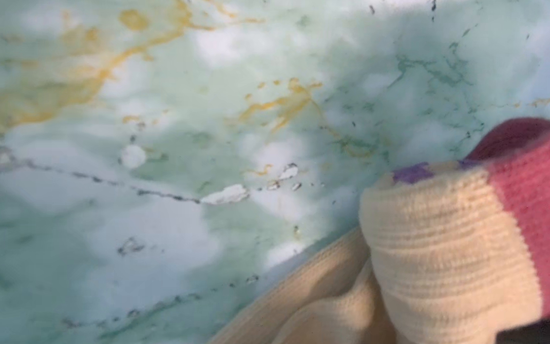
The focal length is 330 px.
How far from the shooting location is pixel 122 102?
0.088 m

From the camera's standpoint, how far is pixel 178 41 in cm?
8.9

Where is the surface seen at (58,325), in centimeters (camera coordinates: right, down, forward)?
(-4.6, 3.2, 9.0)

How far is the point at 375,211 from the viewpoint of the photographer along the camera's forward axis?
72mm

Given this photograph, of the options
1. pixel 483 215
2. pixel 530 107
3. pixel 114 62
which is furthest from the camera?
pixel 530 107

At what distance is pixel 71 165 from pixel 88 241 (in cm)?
1.6

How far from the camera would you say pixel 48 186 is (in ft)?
0.286

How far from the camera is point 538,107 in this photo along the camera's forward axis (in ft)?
0.368

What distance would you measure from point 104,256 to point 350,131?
0.225 feet

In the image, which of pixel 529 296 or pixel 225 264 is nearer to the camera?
pixel 529 296

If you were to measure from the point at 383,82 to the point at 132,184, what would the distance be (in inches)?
2.88

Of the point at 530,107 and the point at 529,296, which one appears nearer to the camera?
the point at 529,296

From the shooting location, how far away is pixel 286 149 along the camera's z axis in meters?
0.095

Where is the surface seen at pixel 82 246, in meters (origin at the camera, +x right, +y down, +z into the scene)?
(-0.041, 0.016, 0.089)

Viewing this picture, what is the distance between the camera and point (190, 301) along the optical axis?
0.309 feet

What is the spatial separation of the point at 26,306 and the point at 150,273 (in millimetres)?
23

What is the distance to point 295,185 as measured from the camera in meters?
0.097

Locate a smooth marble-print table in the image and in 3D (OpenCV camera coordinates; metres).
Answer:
(133, 108), at (-0.031, -0.014, 0.089)
